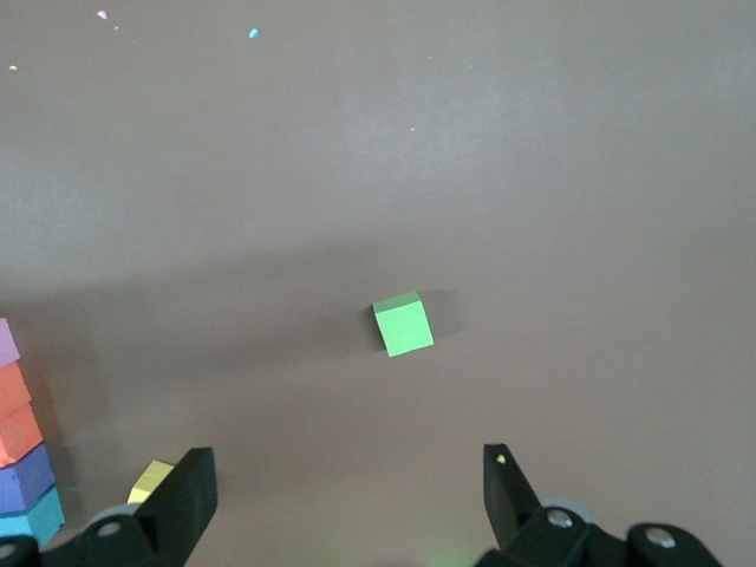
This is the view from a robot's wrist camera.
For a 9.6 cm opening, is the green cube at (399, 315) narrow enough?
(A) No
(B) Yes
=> B
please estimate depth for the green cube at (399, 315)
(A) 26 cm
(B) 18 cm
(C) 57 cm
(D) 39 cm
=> C
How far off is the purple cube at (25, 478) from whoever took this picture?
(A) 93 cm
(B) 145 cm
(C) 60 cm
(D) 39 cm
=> C
